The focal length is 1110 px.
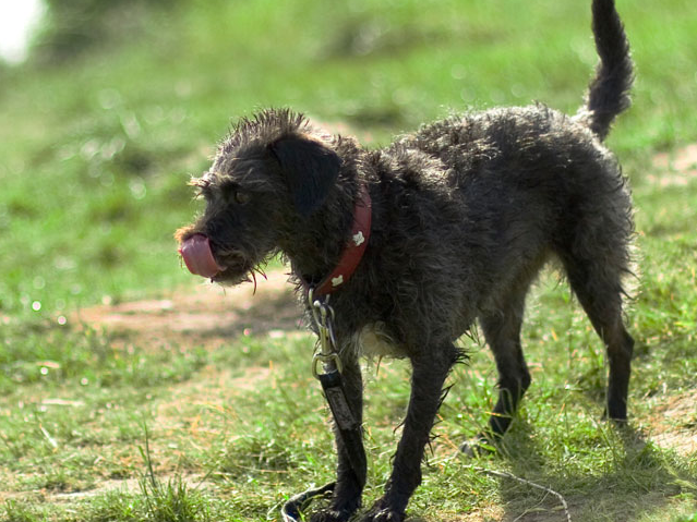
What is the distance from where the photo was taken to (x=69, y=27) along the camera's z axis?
88.1 feet

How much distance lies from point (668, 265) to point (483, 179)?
2056mm

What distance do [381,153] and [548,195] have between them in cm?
82

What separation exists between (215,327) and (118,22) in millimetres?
19035

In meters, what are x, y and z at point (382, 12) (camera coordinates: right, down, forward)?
(0.49, -3.60, 16.14)

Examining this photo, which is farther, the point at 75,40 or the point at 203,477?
the point at 75,40

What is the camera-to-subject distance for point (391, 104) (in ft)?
38.0

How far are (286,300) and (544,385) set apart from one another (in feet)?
8.16

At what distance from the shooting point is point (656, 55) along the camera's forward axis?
10.9 meters

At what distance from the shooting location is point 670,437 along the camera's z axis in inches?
194

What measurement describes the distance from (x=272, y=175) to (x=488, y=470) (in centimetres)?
155

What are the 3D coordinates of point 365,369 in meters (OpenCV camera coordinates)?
(0.08, 0.49, 5.02)

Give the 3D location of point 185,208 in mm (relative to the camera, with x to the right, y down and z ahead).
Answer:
(-1473, -475, 10032)

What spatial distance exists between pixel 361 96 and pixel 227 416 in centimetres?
704

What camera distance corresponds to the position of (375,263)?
4.34 metres

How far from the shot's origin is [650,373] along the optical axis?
5535 millimetres

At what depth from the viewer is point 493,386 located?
538 cm

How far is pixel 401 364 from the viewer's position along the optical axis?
5.97 meters

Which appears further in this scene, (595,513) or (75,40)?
(75,40)

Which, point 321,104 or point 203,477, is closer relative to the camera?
point 203,477

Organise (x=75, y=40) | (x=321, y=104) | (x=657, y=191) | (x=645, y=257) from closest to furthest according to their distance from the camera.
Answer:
(x=645, y=257) → (x=657, y=191) → (x=321, y=104) → (x=75, y=40)

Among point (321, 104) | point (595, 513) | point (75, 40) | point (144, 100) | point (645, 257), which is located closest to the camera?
point (595, 513)

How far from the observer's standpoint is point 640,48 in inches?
443
